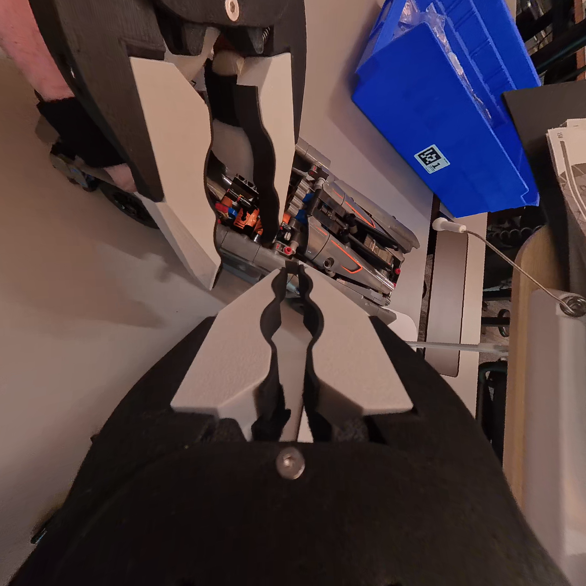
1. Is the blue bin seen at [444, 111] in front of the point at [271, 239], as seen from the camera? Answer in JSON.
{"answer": false}
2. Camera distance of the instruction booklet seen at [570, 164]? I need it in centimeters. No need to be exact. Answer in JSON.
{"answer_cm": 15}
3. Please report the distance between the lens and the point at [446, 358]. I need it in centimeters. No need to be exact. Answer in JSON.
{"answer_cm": 38}
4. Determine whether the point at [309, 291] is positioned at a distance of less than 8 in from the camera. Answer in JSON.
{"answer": true}
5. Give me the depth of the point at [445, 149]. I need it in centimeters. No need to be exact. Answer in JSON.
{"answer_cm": 32}
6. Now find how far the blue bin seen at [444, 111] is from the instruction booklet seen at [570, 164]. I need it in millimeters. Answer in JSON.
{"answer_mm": 176}
